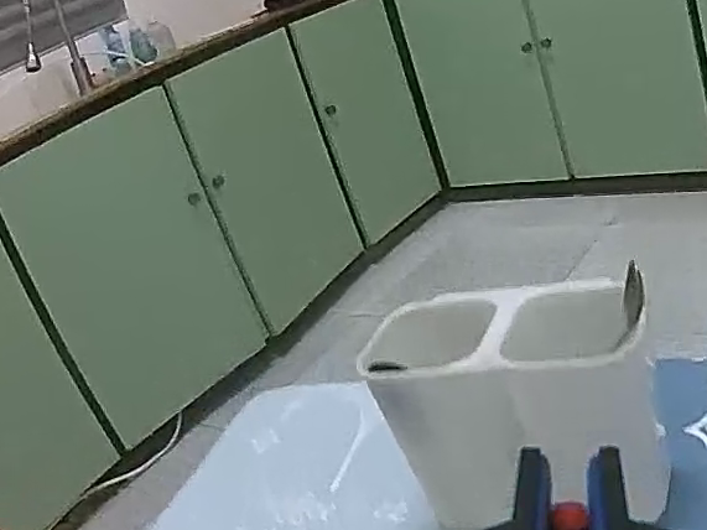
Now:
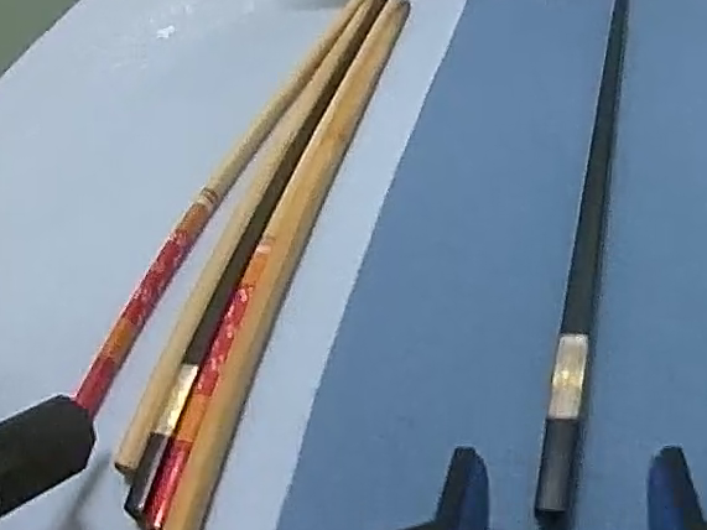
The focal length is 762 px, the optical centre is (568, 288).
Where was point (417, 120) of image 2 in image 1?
out of view
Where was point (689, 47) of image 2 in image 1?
out of view
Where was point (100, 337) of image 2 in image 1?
out of view
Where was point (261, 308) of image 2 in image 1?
out of view
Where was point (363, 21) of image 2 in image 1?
out of view
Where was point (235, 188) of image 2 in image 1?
out of view
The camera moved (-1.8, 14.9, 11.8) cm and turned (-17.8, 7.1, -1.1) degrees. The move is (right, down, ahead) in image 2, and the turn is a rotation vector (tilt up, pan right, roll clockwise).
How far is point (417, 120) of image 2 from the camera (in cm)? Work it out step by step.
Match in image 1: out of view, so can't triangulate
Depth ≈ 23.4 cm
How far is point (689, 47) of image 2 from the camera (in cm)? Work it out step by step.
Match in image 1: out of view, so can't triangulate
Depth ≈ 24.1 cm
